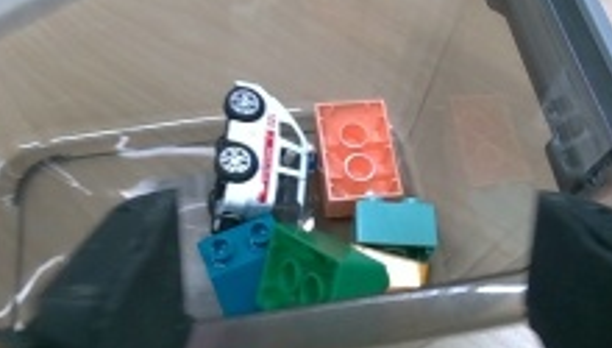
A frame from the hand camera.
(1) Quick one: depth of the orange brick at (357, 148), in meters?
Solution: 0.267 m.
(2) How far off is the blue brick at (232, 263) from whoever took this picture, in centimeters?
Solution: 23.2 cm.
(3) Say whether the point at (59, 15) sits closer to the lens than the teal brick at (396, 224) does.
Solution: No.
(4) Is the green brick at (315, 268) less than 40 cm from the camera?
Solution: Yes.
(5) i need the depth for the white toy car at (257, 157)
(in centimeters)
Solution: 24.0 cm.
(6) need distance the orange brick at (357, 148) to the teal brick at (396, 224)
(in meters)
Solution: 0.044 m.
